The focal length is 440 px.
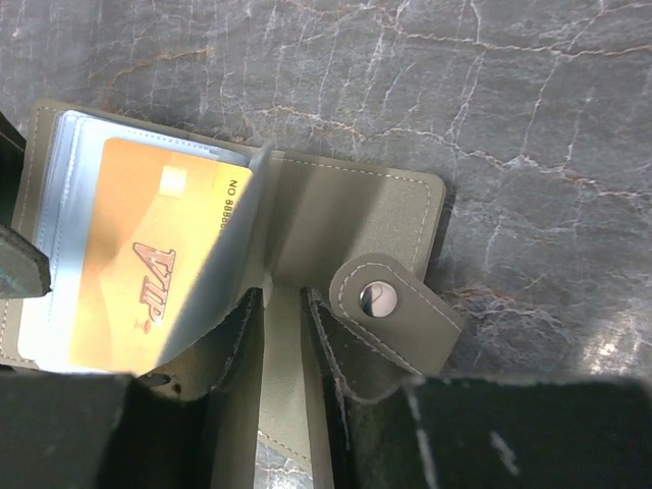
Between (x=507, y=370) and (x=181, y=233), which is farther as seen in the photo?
(x=181, y=233)

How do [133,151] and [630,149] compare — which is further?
[133,151]

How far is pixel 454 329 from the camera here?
0.125 meters

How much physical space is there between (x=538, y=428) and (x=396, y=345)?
0.088 metres

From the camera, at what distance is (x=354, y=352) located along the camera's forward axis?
0.291 feet

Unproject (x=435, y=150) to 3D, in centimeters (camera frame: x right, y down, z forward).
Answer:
(3.3, -2.9, 14.0)

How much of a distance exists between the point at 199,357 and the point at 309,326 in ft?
0.107

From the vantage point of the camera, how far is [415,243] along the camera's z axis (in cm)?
14.0

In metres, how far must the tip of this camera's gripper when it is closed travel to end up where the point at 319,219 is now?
0.029

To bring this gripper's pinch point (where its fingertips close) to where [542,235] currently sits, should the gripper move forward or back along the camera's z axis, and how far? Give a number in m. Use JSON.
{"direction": "back", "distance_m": 0.022}

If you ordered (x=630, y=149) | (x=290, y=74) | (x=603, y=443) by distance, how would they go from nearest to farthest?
(x=603, y=443)
(x=630, y=149)
(x=290, y=74)

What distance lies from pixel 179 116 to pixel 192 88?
1.3cm

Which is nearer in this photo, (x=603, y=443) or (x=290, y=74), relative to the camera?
(x=603, y=443)

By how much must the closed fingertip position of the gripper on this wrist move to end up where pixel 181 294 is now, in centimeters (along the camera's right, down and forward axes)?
(-3.7, 0.0, 0.6)

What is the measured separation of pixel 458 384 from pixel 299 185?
0.128 m

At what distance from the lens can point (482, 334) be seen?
0.132 m

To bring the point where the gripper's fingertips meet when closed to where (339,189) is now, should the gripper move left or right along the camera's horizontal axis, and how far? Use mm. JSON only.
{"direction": "right", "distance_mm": 19}

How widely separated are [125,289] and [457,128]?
12.5 cm

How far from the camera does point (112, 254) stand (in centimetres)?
15.4

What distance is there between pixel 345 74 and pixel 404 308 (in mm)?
84

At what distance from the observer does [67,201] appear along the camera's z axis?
0.497ft

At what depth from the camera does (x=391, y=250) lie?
0.469ft

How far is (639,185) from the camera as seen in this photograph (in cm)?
11.8

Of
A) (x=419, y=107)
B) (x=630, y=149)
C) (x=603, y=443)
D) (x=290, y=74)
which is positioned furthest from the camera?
(x=290, y=74)

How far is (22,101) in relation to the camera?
0.242 meters

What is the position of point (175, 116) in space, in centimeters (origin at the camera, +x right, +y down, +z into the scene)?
(-6.6, -5.6, 18.8)

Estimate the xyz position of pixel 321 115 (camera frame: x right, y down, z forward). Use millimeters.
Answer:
(-2, -46, 157)
